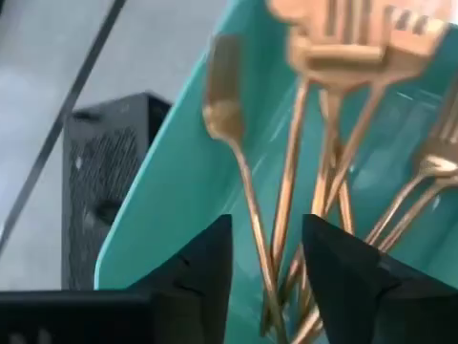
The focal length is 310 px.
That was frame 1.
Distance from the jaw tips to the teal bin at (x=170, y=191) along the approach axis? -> around 5.8 centimetres
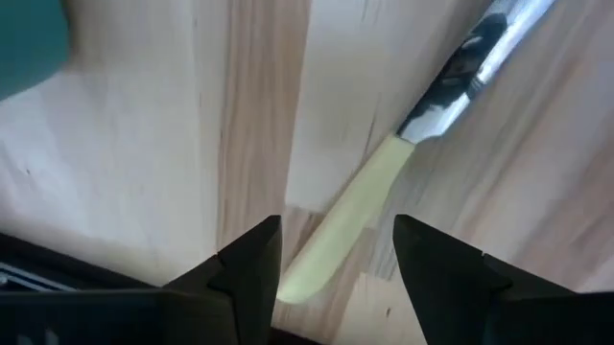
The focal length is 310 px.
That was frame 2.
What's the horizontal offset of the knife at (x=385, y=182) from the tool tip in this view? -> 2.1 centimetres to the right
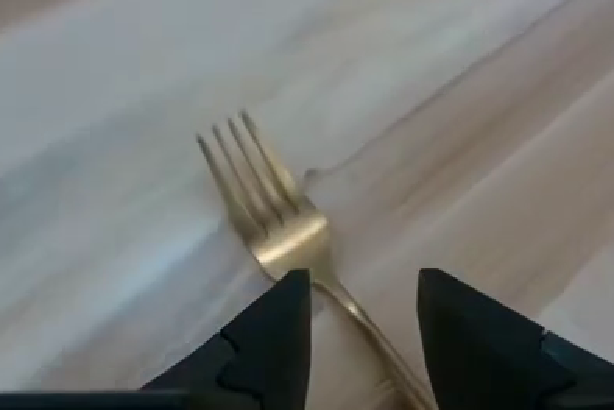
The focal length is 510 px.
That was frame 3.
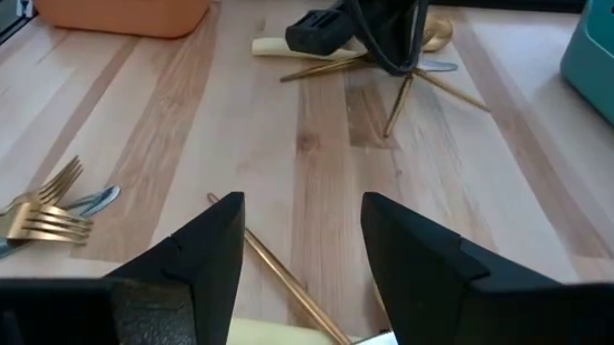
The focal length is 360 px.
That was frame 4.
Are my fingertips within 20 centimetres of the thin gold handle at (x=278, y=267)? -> yes
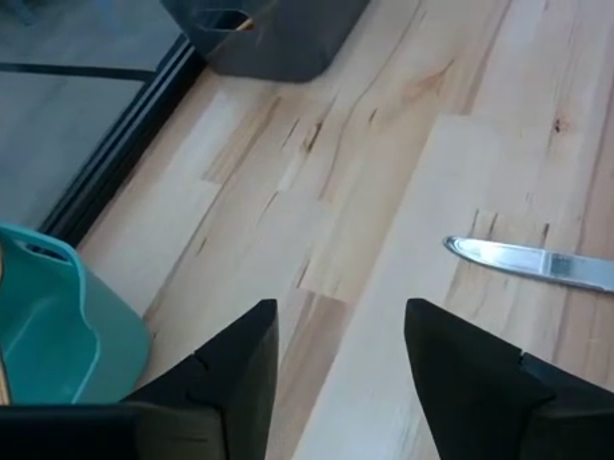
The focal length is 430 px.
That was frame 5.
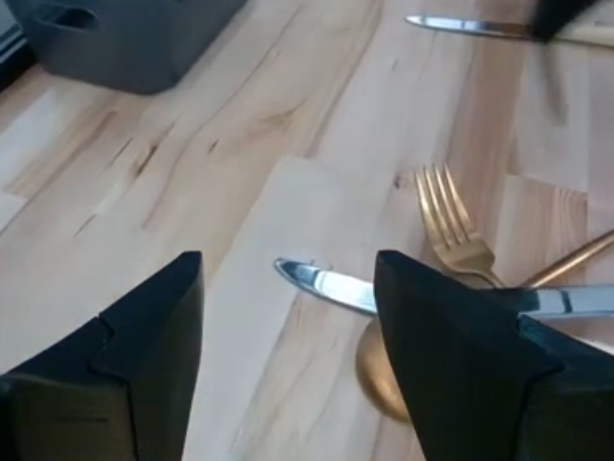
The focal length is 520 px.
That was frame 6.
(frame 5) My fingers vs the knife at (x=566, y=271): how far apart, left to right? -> 12.1 centimetres to the right
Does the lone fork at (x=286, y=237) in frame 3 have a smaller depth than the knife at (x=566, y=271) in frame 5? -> yes
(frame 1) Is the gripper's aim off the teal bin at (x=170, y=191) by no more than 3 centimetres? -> no
